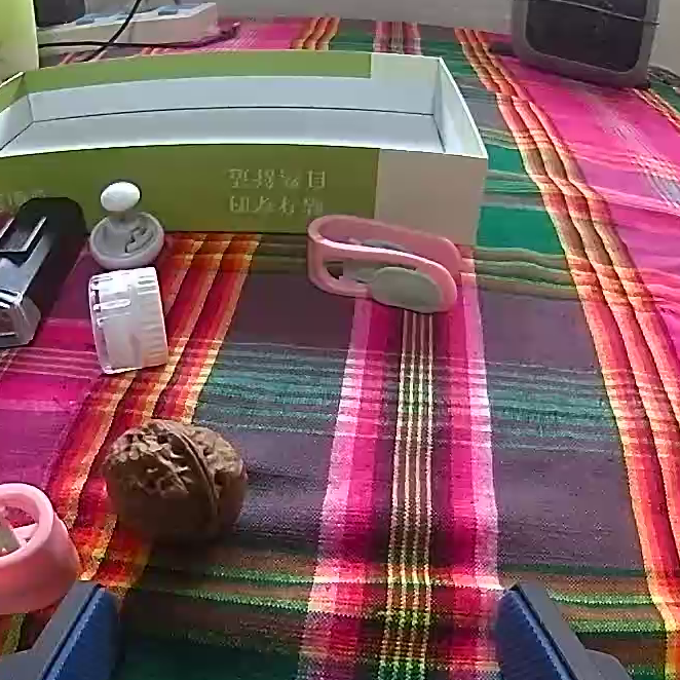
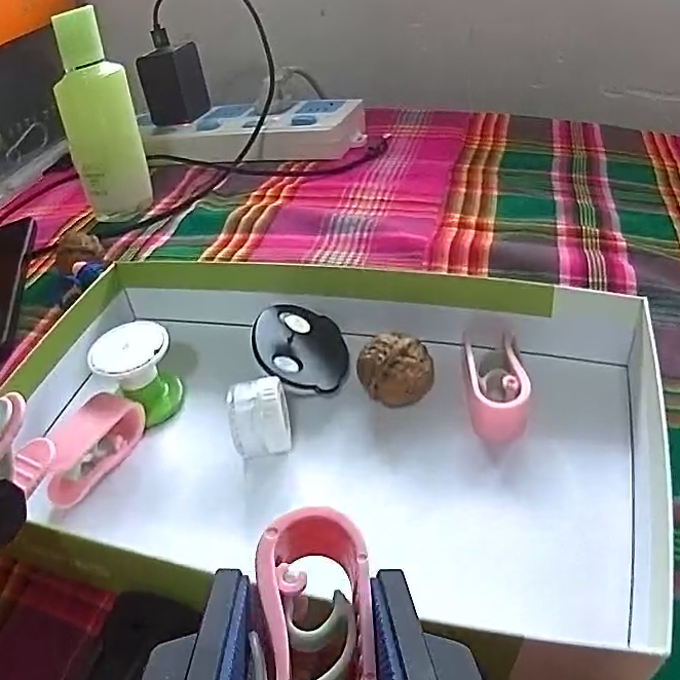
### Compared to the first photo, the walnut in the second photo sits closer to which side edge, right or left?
right

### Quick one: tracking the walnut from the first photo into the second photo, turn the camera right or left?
right

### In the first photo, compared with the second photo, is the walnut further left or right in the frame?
left

